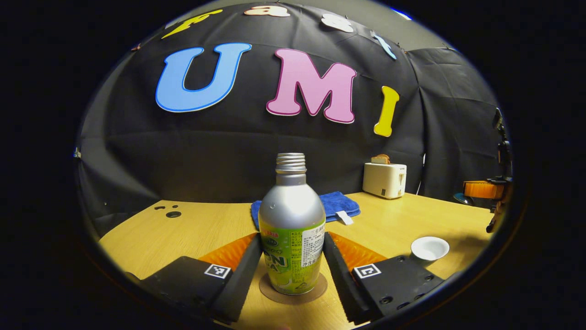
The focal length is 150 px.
Measured from the camera, the spot at column 261, row 175 is 469 mm away.
Comparing the spot at column 315, row 134 with the spot at column 230, row 114, the object at greater depth is the spot at column 315, row 134.
In camera coordinates, the spot at column 317, row 73 has a depth of 426 mm.
The real-world distance between the spot at column 261, row 175 and the spot at column 295, row 246 is approximately 388 mm.
The range from the camera to the spot at column 203, row 231 is 290 mm.
